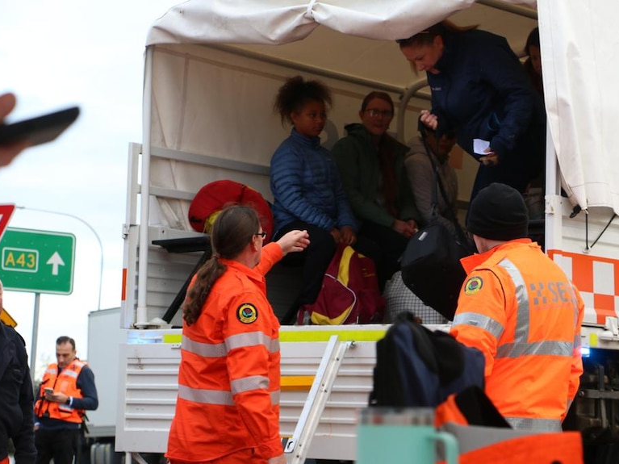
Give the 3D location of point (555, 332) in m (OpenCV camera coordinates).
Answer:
(0.85, 0.35, 3.79)

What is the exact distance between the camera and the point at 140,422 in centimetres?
589

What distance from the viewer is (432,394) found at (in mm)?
2595

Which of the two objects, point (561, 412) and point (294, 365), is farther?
point (294, 365)

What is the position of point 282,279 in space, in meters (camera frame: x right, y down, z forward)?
(-0.17, 0.30, 6.99)

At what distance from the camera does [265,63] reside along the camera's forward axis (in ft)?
23.8

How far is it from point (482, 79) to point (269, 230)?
1527 mm

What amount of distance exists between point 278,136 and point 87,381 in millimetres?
5867

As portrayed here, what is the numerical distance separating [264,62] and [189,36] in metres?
1.00

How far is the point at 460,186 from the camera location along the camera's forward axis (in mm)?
8143

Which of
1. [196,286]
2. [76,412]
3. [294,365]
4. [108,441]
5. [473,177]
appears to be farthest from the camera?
[108,441]

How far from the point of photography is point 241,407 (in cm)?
416

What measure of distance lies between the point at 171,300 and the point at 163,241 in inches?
14.0

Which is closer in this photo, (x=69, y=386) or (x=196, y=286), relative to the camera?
(x=196, y=286)

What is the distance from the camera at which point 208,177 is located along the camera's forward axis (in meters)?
6.81

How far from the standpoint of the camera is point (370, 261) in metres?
6.46

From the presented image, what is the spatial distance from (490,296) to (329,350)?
5.57 ft

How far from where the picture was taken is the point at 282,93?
6.98 m

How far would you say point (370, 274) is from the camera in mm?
6390

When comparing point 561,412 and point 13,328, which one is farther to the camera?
point 13,328

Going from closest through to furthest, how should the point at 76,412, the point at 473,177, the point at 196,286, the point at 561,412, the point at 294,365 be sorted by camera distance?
the point at 561,412 < the point at 196,286 < the point at 294,365 < the point at 473,177 < the point at 76,412

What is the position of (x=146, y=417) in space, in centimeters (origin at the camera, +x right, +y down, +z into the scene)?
(-87, 99, 587)

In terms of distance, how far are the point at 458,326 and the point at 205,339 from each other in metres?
1.15
